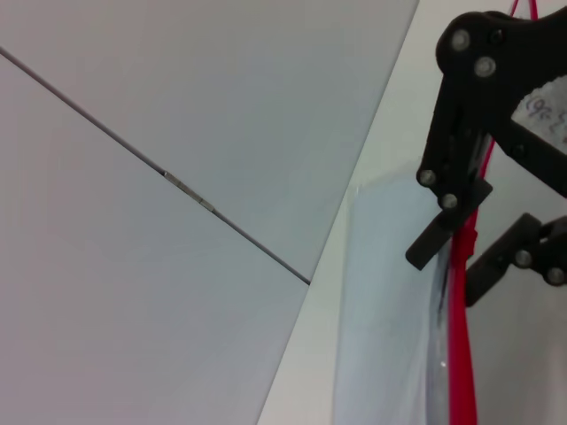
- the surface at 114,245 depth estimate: 33.5cm
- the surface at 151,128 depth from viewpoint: 34.8cm
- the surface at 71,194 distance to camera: 31.6cm
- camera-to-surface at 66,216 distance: 31.5cm
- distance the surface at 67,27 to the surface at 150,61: 5.3cm
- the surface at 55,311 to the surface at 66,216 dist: 5.5cm
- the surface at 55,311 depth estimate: 31.2cm
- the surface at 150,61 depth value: 34.5cm
